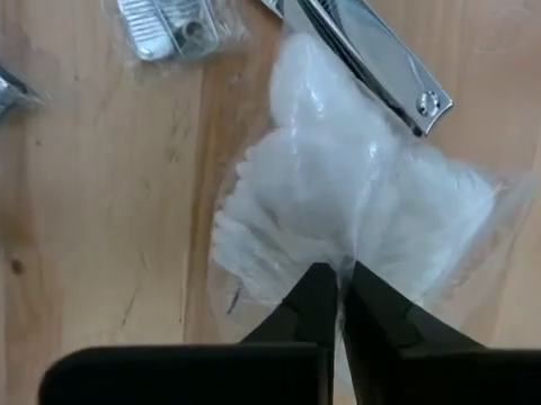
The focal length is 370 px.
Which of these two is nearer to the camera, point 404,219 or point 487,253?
point 404,219

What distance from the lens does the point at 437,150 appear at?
140 mm

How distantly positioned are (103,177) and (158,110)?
2.5 centimetres

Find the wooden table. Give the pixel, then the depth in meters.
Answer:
(94, 203), 0.110 meters

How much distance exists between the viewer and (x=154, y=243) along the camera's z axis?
0.385 feet

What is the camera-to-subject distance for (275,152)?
11.7 cm

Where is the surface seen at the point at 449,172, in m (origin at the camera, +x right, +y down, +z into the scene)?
(0.063, -0.011, 0.123)

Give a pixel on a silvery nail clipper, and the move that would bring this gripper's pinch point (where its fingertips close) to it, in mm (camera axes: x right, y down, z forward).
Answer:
(371, 62), offset (14, -66, 9)

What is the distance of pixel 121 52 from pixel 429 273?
0.120 m

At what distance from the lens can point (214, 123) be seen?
115 mm

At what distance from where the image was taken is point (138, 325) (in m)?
0.121

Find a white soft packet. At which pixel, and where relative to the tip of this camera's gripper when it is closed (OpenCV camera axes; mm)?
(361,219), offset (10, -15, 8)

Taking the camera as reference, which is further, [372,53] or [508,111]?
[508,111]

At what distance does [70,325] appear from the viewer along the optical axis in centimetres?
11.5

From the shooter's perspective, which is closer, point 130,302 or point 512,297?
point 130,302

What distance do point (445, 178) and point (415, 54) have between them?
4.7 centimetres

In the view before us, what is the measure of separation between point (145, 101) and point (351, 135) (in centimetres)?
6.3

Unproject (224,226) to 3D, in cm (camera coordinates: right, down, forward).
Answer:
(-1.5, 0.8, 12.0)

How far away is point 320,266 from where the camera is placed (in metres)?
0.097

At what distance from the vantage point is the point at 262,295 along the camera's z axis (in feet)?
0.397
